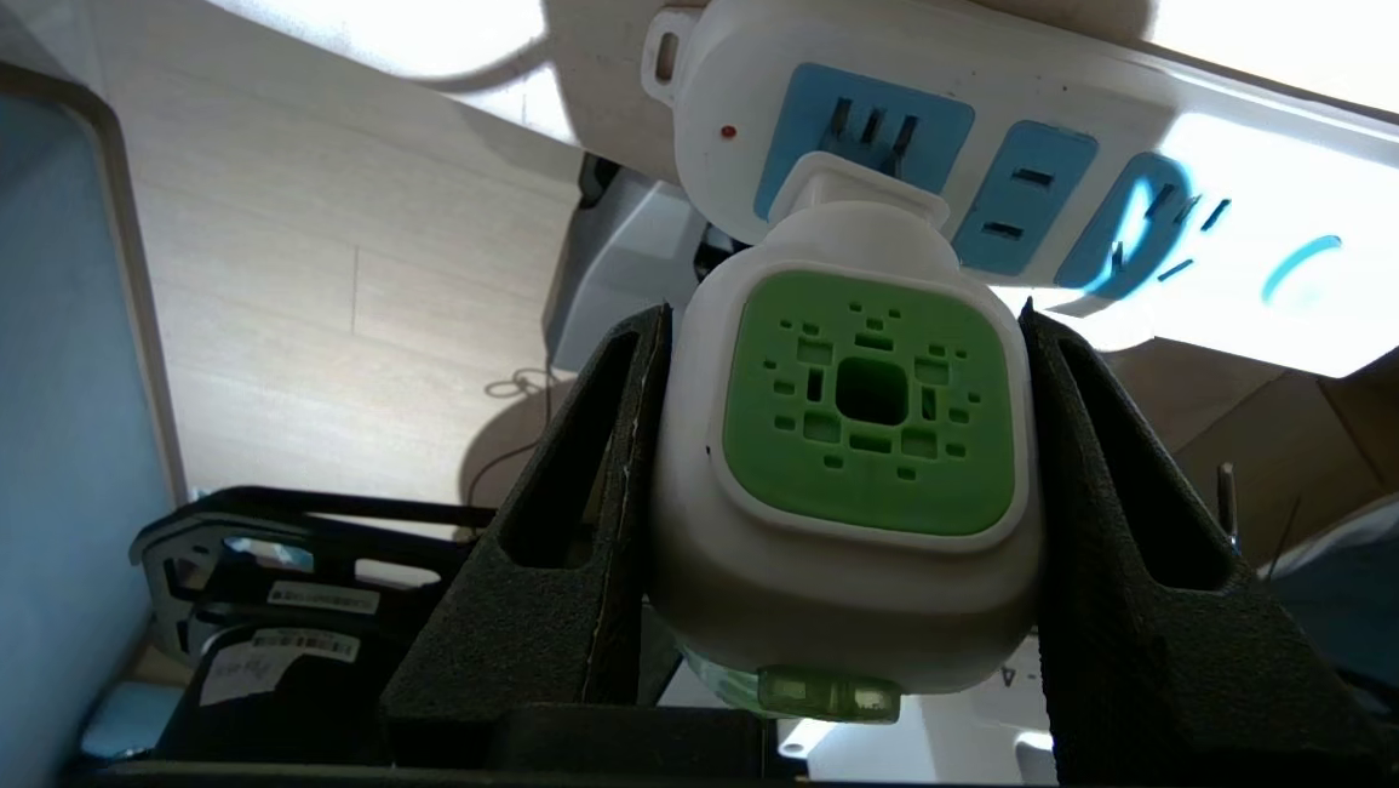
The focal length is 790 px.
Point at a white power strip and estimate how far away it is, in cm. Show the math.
Pixel: (1265, 228)
Endpoints: (1045, 286), (1105, 44)
Apparent span = sqrt((1105 - 1045)^2 + (286 - 44)^2) = 249 px
Actual span: about 5.5 cm
Distance from the camera = focal length * actual span / apparent span = 790 * 5.5 / 249 = 17.4 cm
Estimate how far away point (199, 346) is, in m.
1.353
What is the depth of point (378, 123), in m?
1.019
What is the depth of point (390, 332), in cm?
130.6
